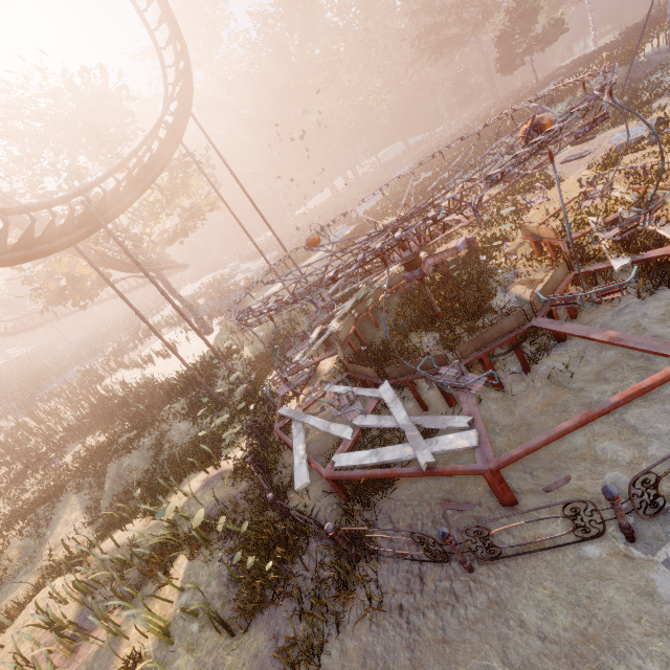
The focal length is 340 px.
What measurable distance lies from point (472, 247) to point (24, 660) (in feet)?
60.1

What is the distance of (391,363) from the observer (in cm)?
1057

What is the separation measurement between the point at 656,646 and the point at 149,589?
32.7ft

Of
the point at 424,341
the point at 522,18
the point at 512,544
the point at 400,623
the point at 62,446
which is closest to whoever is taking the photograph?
the point at 512,544

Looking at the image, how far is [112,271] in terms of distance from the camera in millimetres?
76500

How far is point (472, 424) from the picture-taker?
5.66m

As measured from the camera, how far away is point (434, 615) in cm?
457

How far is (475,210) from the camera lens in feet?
14.3

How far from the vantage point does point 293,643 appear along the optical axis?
5.25 m

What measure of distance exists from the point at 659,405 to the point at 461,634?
440 cm

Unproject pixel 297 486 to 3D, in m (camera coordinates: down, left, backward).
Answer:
(3.07, 0.76, -6.81)

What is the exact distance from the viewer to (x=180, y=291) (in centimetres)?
5334

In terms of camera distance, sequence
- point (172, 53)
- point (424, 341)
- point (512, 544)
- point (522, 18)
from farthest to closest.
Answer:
point (172, 53)
point (522, 18)
point (424, 341)
point (512, 544)

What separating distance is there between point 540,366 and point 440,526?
13.1 feet

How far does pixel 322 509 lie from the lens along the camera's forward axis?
7.14 meters

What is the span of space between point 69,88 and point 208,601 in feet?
89.1

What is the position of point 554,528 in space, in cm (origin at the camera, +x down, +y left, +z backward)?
(267, -303, -463)

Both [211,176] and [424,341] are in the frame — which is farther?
[211,176]

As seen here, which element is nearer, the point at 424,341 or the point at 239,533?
the point at 239,533

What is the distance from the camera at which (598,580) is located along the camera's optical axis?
3951 millimetres

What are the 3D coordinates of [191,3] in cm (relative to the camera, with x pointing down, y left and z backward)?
(-5143, 2234, -5200)

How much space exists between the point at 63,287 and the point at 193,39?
2179 inches

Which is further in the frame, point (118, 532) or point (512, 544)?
point (118, 532)
